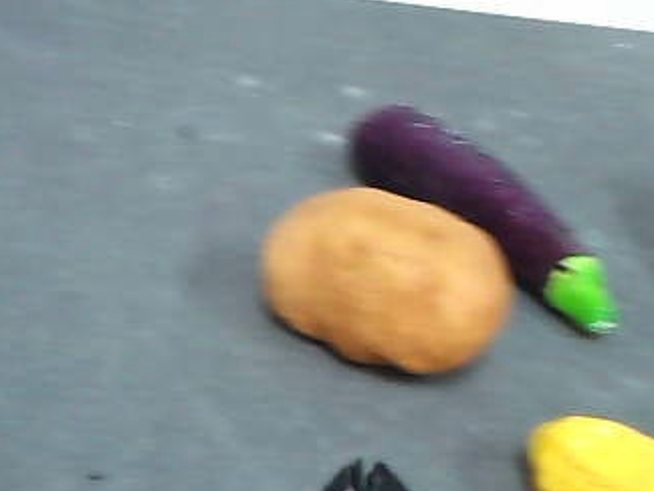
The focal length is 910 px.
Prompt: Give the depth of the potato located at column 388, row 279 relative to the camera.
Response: roughly 30.3 centimeters

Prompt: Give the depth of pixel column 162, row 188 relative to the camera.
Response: roughly 43.0 centimeters

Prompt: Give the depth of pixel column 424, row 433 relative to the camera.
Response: roughly 30.5 centimeters

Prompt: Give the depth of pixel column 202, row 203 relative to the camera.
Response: roughly 42.3 centimeters

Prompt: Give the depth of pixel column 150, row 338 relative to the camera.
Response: roughly 33.3 centimeters

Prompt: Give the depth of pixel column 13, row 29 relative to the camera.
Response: roughly 57.7 centimeters

